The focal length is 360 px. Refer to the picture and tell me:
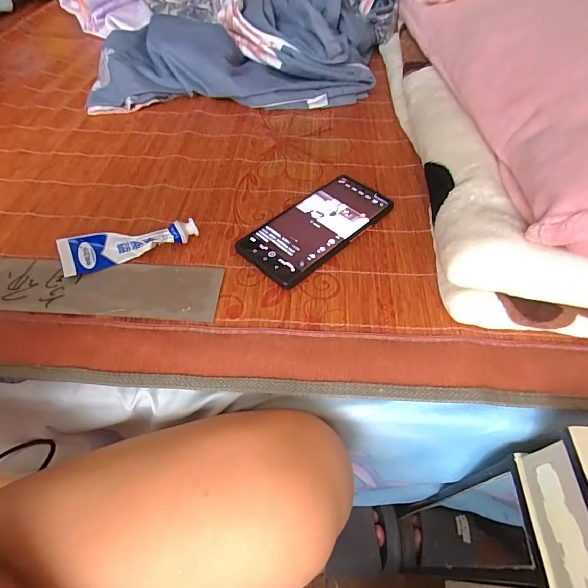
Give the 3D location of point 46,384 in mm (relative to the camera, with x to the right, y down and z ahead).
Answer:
(-200, 73, 292)

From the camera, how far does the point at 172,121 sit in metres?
0.537

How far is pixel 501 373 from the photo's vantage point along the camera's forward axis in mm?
278

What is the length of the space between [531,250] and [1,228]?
1.641ft

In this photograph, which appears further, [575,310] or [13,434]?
[13,434]

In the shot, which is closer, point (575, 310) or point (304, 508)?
point (304, 508)

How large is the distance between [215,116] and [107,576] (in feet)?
1.789

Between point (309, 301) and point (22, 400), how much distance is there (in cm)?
25.2

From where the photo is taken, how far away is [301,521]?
20.1 cm

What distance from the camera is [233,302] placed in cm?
32.4

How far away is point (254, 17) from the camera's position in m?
0.575

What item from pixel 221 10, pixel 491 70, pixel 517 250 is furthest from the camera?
pixel 221 10

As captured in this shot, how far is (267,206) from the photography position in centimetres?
40.3

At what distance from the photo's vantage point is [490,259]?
0.885 feet

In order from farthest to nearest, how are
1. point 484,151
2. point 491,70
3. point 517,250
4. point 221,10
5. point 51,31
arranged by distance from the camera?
point 51,31
point 221,10
point 491,70
point 484,151
point 517,250

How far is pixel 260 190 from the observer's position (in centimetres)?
42.3

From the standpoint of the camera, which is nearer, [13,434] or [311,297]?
[311,297]

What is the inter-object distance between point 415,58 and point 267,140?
10.57 inches

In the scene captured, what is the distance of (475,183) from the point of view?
12.33 inches

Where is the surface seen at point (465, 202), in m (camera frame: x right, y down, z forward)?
(0.143, -0.076, 0.303)

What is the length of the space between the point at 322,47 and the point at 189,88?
21.3 centimetres

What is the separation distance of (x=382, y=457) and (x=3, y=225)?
1.536 ft

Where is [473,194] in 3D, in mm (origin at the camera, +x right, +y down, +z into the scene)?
(151, -84, 305)
